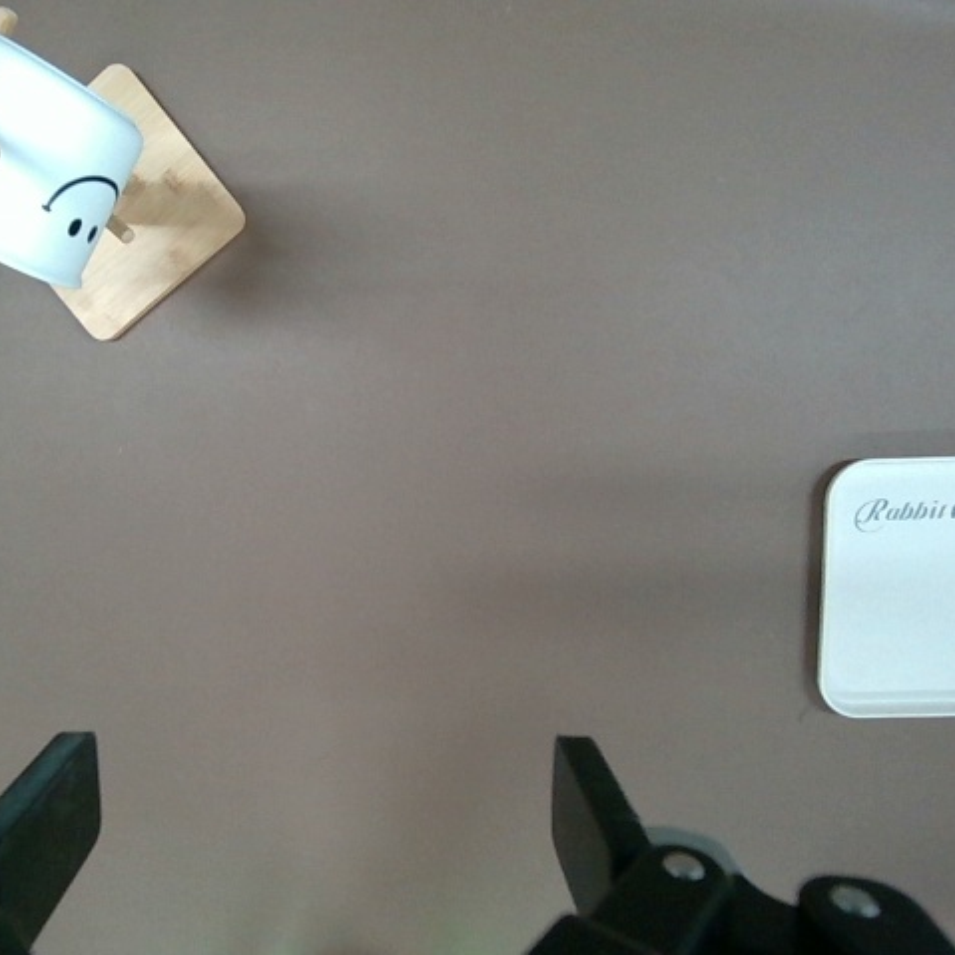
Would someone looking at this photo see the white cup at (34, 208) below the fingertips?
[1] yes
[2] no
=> [2]
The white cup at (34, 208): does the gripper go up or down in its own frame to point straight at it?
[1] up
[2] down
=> [1]
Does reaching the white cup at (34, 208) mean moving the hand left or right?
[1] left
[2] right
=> [1]
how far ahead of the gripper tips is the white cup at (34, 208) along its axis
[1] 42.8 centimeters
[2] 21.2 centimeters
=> [2]
